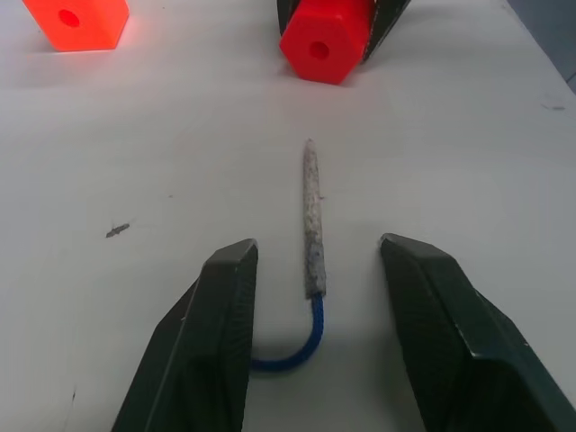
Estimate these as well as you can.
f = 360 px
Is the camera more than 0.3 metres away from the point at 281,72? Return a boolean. false
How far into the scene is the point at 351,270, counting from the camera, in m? The camera is 0.099 metres from the point at 351,270.
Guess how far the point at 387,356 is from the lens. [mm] I'd say 87 millimetres.
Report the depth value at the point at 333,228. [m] 0.106 metres.
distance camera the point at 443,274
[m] Close to 0.069 metres.
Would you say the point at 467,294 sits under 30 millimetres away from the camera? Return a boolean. false
